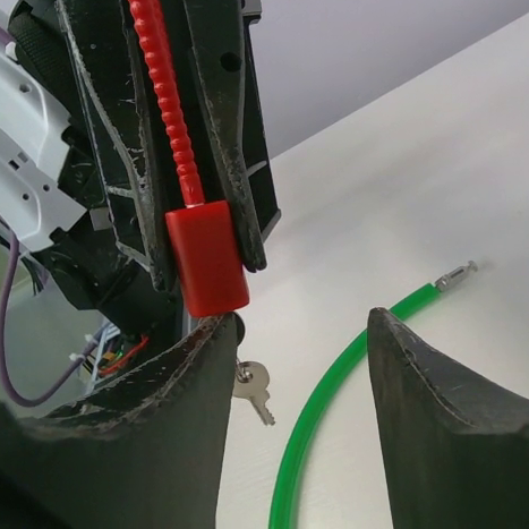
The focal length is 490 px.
Operator: What's the spatial distance between the red lock block @ (x=199, y=223) and the silver key @ (x=253, y=378), in centimetres? Leave out the unit.
Robot: 5.8
Operator: How wide does the red lock block @ (x=199, y=223) measure, in centimetres? Leave out the unit.
Robot: 1.6
Operator: In this image, which is closer: the red lock block @ (x=199, y=223) or the silver key @ (x=253, y=378)?
Robot: red lock block
Operator: how long the red lock block @ (x=199, y=223) in real life
I need it in centimetres. Leave out the unit.
Robot: 3.0
